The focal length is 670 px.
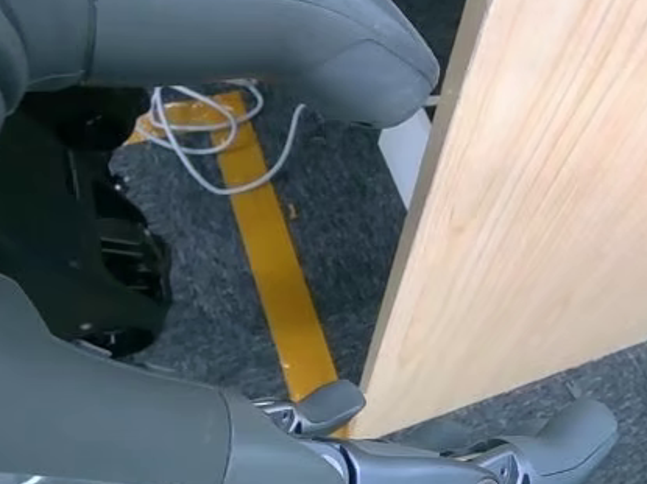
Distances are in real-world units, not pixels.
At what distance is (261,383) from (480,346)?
31.5 centimetres

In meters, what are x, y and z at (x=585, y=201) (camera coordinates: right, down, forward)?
(0.168, -0.026, 0.411)

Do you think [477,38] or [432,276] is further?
[432,276]

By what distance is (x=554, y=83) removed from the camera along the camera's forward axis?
28.9 cm

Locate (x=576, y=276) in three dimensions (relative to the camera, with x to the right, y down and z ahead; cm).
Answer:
(20.9, 2.8, 53.2)

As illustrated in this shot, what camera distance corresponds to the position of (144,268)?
0.431 meters

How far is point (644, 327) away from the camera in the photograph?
2.596ft

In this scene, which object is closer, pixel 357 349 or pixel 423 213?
pixel 423 213

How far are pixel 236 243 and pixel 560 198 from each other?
0.584 meters

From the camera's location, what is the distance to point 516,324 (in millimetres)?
591

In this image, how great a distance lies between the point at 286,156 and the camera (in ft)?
3.251

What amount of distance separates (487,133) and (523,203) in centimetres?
9.0

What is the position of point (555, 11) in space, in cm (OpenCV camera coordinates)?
(9.0, -8.9, 25.0)

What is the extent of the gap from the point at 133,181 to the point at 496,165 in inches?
27.68

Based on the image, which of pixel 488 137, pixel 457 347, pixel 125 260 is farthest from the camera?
pixel 457 347

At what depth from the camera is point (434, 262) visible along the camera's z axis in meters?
0.413

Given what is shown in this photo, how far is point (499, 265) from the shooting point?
45.3cm

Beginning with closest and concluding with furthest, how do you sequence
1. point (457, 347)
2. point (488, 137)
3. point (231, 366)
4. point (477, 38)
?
1. point (477, 38)
2. point (488, 137)
3. point (457, 347)
4. point (231, 366)

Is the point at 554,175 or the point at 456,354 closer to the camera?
the point at 554,175

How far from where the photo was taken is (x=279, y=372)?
2.732 feet

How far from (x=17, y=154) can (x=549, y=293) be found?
0.397 metres

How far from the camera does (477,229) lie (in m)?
0.392

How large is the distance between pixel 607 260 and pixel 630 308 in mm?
209
